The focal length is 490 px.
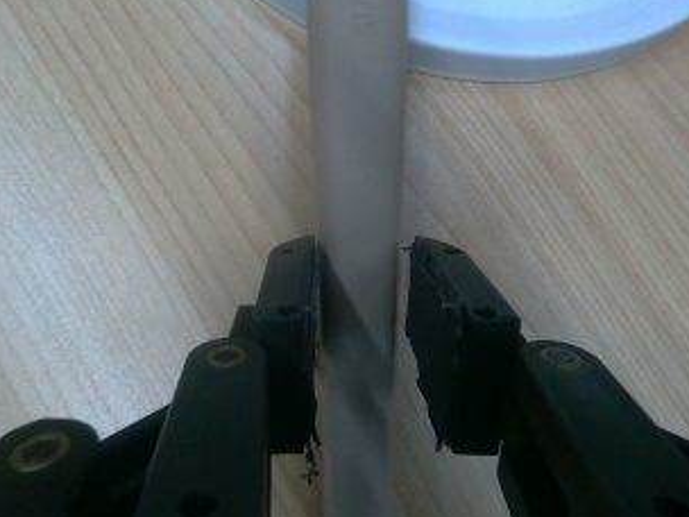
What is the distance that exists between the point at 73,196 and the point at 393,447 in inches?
3.77

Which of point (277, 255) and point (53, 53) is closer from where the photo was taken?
point (277, 255)

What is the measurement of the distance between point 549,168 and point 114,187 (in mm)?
116

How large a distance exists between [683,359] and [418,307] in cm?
9.3

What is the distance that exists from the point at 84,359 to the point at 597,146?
147 mm

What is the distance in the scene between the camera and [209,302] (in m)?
0.119

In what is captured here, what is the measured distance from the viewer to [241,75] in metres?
0.129

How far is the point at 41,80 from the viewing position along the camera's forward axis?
120mm

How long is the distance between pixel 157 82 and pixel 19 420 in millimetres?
88

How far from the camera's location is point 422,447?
0.401 feet

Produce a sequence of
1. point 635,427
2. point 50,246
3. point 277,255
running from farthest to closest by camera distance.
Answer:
point 50,246 → point 277,255 → point 635,427

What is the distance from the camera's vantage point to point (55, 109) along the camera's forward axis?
0.393ft

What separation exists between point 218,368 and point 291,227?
6.3 cm

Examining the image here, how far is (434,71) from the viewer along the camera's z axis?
0.137 m

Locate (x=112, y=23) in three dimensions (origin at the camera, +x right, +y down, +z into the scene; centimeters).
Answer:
(-6.1, -6.2, 12.6)

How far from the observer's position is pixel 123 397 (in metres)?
0.112

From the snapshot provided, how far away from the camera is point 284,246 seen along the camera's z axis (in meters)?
0.097

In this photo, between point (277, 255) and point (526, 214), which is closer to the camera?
point (277, 255)

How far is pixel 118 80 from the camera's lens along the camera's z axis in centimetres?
12.4

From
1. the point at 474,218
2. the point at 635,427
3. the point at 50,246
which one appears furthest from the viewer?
the point at 474,218

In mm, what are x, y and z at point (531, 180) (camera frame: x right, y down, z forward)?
(51, -22, 139)

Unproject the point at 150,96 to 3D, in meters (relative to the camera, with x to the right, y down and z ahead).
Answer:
(-0.050, -0.042, 0.124)

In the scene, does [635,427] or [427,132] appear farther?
[427,132]
